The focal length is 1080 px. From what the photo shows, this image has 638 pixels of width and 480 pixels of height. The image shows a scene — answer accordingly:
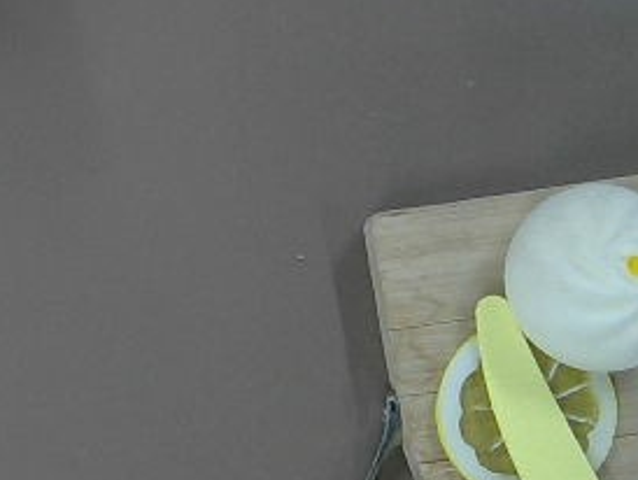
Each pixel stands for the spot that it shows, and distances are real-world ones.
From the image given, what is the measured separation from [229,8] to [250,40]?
15 mm

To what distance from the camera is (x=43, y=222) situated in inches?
14.92

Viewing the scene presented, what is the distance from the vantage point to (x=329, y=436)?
0.379 m

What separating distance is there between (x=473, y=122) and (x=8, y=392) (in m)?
0.192

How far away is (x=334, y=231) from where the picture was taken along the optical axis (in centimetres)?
39.0

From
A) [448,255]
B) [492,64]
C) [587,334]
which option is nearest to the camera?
[587,334]

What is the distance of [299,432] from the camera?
0.378 m

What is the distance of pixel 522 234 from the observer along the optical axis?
1.175 ft

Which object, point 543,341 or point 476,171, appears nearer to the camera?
point 543,341

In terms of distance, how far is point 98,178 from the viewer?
383 millimetres

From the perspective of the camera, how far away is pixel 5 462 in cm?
36.6

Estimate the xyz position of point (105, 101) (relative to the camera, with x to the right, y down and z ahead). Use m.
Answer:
(-0.077, -0.051, 0.388)

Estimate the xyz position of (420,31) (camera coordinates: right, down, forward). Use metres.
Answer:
(0.036, -0.076, 0.404)

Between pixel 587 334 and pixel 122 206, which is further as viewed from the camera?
pixel 122 206

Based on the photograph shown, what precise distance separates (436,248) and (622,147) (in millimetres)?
82

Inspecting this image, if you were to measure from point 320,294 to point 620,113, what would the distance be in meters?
0.127

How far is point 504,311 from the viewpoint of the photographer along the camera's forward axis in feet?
1.205

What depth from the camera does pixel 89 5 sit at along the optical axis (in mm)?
392

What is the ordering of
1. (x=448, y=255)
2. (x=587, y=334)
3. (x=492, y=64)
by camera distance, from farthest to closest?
(x=492, y=64) → (x=448, y=255) → (x=587, y=334)

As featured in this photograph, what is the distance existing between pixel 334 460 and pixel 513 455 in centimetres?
6.0

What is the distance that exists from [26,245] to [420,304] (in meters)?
0.139

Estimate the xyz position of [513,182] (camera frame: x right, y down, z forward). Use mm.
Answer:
(68, -20, 400)

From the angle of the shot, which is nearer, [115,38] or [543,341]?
[543,341]
